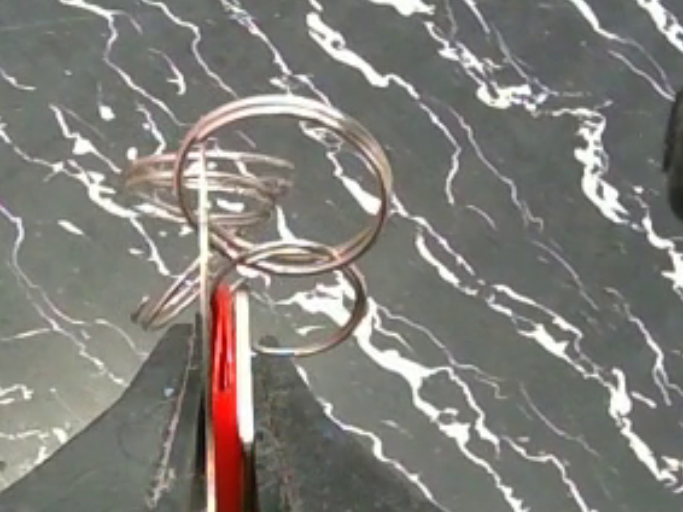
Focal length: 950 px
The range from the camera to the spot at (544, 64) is 50.9 centimeters.
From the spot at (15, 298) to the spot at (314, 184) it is 14.1 centimeters.
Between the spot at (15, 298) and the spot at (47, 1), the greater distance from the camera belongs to the spot at (47, 1).
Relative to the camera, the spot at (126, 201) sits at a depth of 38.9 centimeters.
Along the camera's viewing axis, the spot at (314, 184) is 42.4 centimeters out.
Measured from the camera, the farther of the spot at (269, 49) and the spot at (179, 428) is the spot at (269, 49).
